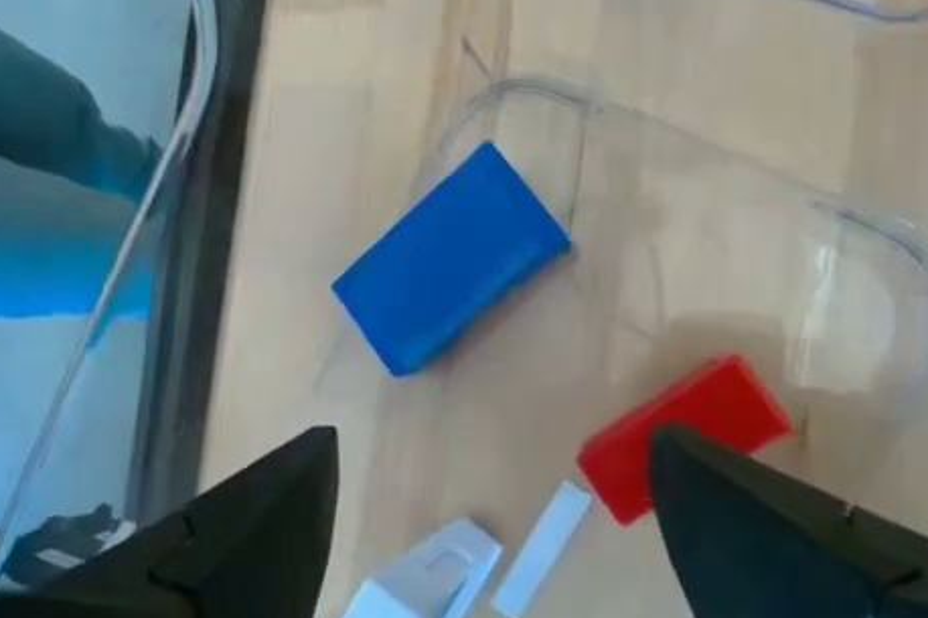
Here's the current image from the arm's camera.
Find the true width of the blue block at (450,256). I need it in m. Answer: roughly 0.036 m
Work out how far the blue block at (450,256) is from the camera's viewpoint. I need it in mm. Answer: roughly 182 mm
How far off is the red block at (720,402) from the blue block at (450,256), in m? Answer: roughly 0.079 m
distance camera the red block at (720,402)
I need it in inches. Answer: roughly 5.8 in
